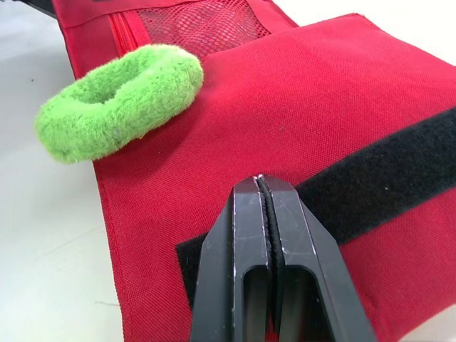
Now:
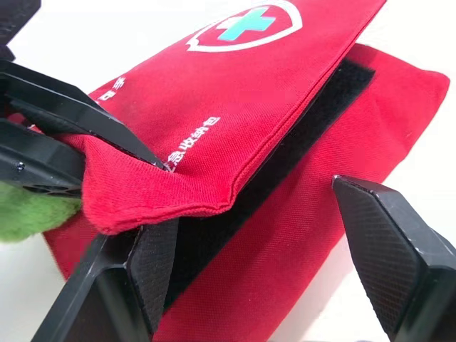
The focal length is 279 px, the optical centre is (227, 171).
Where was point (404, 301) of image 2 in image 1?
on the gripper
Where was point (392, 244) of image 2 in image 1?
on the gripper
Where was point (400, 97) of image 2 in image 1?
out of view
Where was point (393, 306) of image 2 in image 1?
on the gripper
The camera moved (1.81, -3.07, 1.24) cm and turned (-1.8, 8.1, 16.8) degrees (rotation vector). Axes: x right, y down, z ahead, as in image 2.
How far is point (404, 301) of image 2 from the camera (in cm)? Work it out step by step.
Match in image 1: it moves with the camera, so can't triangulate
Estimated depth ~ 6.1 cm
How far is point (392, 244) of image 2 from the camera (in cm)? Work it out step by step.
Match in image 1: it moves with the camera, so can't triangulate
Estimated depth ~ 6.4 cm
